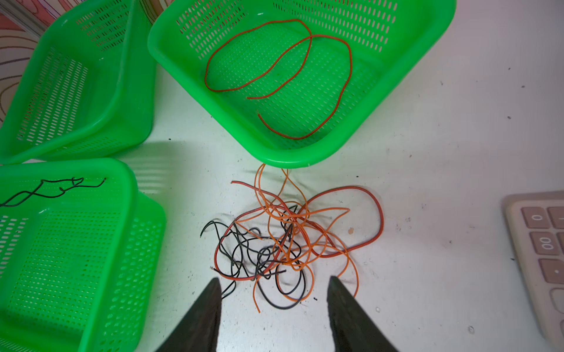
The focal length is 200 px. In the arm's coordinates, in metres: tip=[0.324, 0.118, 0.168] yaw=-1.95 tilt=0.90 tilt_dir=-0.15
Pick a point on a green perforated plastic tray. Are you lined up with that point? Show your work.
Green perforated plastic tray: at (390, 32)
Where the gripper would land if lowered vertically: (304, 273)
Gap right in the image ≈ 0.139 m
Gap up in the image ≈ 0.275 m
Image right, in the arm's axes = (cos(yaw), sin(yaw)) = (cos(-1.95), sin(-1.95)) = (-0.370, -0.929)
Image up, in the arm's axes = (-sin(yaw), cos(yaw)) = (0.929, -0.370)
Move = gap right * image right + gap up * image up = 0.139 * (-0.370, -0.929) + 0.275 * (0.929, -0.370) = (0.204, -0.231) m
Goal = tip + move = (0.324, 0.118) + (0.204, -0.231) = (0.528, -0.113) m
Length of the move = sqrt(0.204^2 + (-0.231)^2) = 0.308 m
Lined up (within 0.02 m)? 0.308 >= 0.02, so no
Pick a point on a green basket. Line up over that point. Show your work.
Green basket: at (81, 241)
Where the gripper would land if lowered vertically: (304, 273)
Gap right in the image ≈ -0.374 m
Gap up in the image ≈ 0.045 m
Image right, in the arm's axes = (cos(yaw), sin(yaw)) = (cos(-1.95), sin(-1.95)) = (-0.370, -0.929)
Image up, in the arm's axes = (-sin(yaw), cos(yaw)) = (0.929, -0.370)
Move = gap right * image right + gap up * image up = -0.374 * (-0.370, -0.929) + 0.045 * (0.929, -0.370) = (0.180, 0.331) m
Goal = tip + move = (0.324, 0.118) + (0.180, 0.331) = (0.504, 0.449) m
Length of the move = sqrt(0.180^2 + 0.331^2) = 0.377 m
Lined up already (within 0.02 m)? 0.377 >= 0.02, so no
